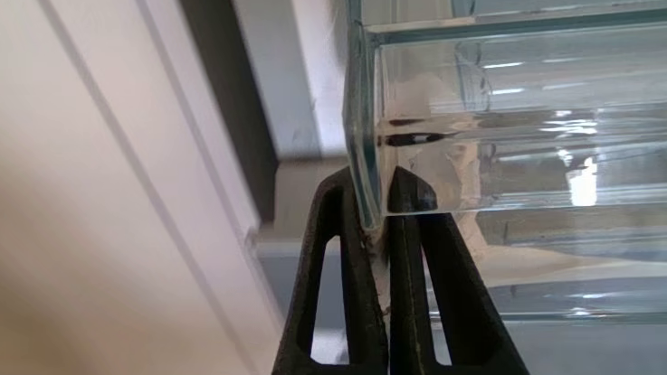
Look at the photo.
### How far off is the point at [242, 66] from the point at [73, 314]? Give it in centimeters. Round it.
41

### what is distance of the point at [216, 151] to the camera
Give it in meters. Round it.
0.40

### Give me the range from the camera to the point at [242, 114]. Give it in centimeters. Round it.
37

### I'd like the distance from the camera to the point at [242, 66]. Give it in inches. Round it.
13

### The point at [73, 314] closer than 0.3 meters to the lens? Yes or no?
no

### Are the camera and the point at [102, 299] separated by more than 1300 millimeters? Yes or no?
no

